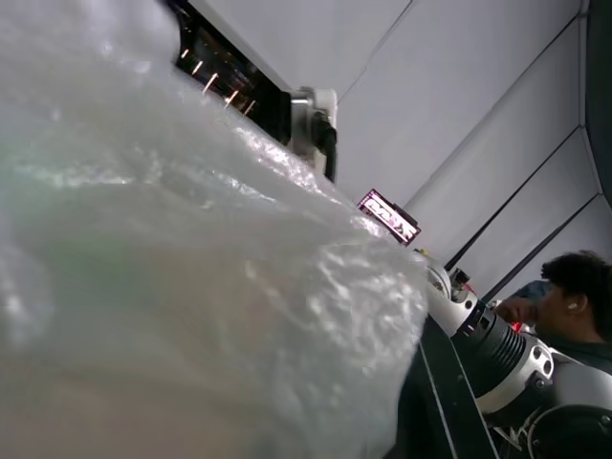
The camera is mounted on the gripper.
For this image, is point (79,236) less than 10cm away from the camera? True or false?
true
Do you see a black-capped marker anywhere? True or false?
false
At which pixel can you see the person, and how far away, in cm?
(563,311), 100.1cm
